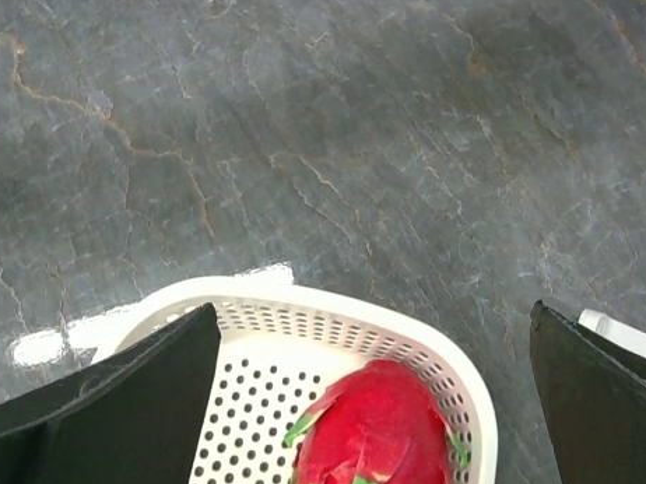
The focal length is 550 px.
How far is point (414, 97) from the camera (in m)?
0.471
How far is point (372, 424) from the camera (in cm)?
30.7
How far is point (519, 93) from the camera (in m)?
0.482
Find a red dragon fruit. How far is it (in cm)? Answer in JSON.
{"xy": [372, 474], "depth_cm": 29.0}
